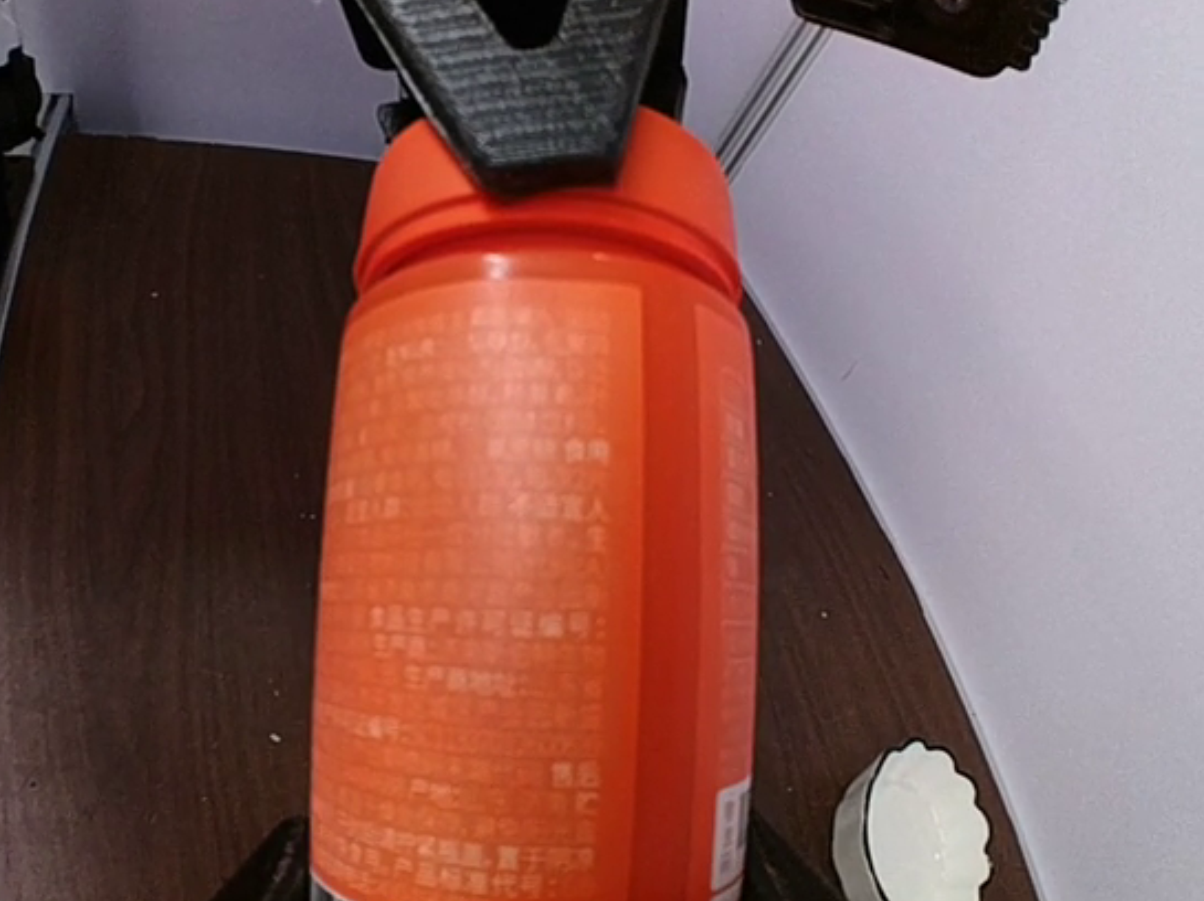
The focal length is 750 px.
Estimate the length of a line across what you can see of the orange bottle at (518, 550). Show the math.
Actual size ~ 4.6 cm
Edges: (325, 546), (755, 556)
Apparent size = sqrt((755 - 325)**2 + (556 - 546)**2) = 430 px
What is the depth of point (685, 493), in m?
0.07
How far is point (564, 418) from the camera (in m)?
0.07
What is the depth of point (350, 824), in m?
0.07
